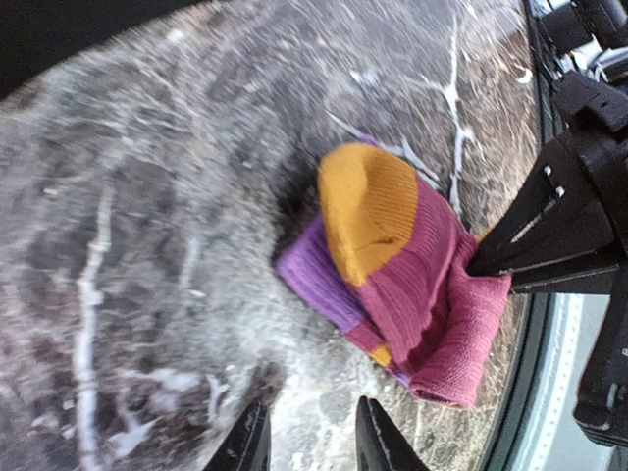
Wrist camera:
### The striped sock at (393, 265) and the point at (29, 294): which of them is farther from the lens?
The striped sock at (393, 265)

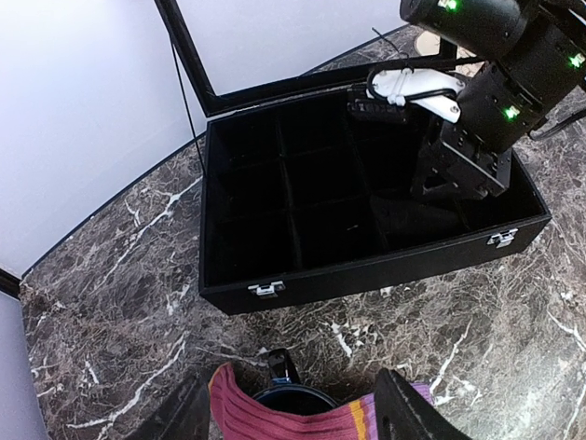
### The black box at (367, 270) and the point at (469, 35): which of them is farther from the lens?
The black box at (367, 270)

